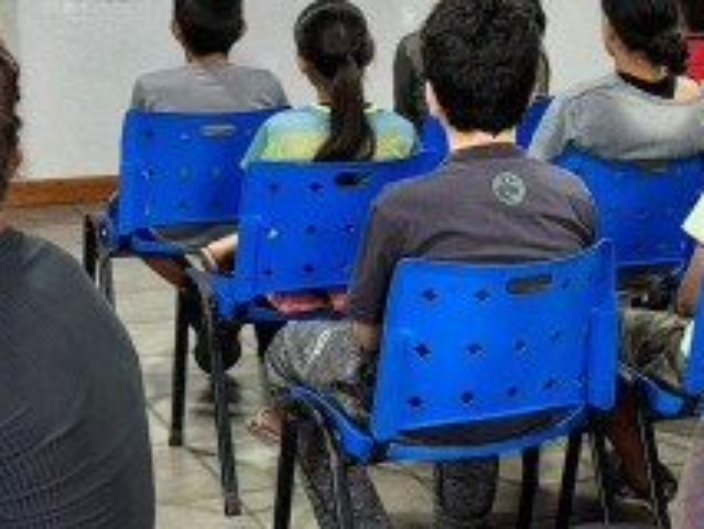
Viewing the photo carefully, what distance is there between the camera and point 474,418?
2651mm

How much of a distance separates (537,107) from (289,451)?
5.84 feet

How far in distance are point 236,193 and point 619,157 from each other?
1.02 m

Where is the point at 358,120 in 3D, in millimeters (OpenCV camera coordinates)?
(18, -300, 3296)

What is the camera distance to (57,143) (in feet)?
22.0

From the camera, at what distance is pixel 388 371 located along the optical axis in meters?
2.57

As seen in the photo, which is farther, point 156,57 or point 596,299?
point 156,57

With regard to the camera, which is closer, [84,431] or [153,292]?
[84,431]

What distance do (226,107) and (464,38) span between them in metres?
1.42

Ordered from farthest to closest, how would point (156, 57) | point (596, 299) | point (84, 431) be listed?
point (156, 57), point (596, 299), point (84, 431)

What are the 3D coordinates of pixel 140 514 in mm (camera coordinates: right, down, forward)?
(-222, 267, 1787)

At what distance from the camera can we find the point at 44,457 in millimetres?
1650

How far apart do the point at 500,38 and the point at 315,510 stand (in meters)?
1.12

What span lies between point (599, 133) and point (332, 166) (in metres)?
0.57

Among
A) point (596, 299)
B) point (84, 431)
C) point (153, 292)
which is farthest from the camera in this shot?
point (153, 292)

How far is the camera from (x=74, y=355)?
1.67 metres

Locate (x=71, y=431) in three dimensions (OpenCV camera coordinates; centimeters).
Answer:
(-28, 16, 166)

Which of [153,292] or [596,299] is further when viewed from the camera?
[153,292]

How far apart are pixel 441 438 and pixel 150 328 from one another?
8.10ft

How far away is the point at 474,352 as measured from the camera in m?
2.57

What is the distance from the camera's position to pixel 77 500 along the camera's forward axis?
169 centimetres

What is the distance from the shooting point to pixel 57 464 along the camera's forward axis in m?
1.66

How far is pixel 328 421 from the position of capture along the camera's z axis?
2.76 m
